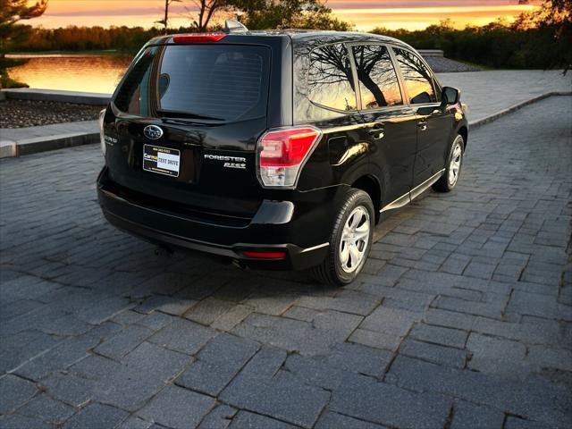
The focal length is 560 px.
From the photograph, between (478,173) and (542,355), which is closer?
(542,355)

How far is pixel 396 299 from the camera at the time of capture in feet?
13.1

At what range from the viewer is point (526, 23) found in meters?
13.5

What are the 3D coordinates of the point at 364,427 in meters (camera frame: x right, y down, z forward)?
(0.37, 1.00, 2.62)

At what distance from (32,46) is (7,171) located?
1270 cm

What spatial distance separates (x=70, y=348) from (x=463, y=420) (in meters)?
2.26

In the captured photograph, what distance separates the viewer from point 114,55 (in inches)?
850

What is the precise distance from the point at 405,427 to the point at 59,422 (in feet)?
5.43

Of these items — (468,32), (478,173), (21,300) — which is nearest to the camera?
(21,300)

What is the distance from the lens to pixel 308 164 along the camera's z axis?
3539mm

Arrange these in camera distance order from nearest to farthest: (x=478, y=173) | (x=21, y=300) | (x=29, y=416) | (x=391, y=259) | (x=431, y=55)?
1. (x=29, y=416)
2. (x=21, y=300)
3. (x=391, y=259)
4. (x=478, y=173)
5. (x=431, y=55)

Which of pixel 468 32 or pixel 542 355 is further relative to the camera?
pixel 468 32

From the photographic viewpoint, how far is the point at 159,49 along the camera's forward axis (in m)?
4.05

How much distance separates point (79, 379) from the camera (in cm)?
304

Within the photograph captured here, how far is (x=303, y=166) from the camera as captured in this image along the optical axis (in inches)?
138

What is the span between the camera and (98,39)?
23016 mm

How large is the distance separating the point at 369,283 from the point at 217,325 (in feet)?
4.25

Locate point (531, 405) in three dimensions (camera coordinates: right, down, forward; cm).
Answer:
(123, 95, 279)

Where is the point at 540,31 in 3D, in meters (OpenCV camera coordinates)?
(5.89, -4.24, 12.96)

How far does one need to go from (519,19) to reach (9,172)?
12.1 m

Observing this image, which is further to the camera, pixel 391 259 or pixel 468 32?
pixel 468 32

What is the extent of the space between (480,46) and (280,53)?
51.4m

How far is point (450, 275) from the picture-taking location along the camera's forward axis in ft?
14.5
